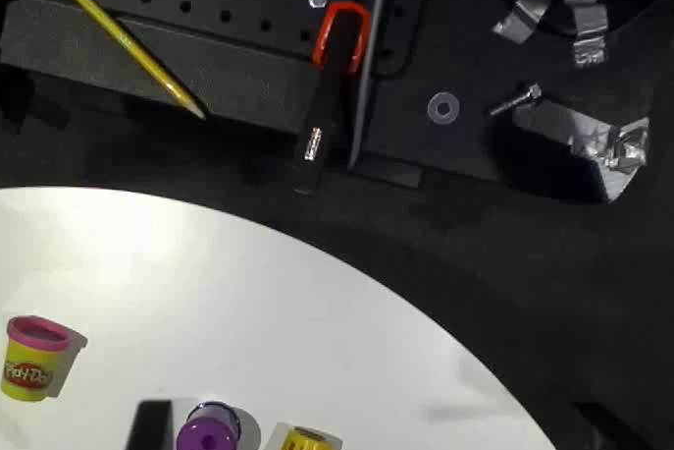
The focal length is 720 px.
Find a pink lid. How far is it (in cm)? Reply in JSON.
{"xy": [39, 334], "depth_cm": 57.1}
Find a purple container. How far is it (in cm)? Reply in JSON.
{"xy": [210, 432], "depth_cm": 52.8}
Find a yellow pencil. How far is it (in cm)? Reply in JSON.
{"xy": [171, 85], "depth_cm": 46.7}
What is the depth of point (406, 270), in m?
1.354
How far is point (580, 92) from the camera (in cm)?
44.9
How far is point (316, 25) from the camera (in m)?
0.474
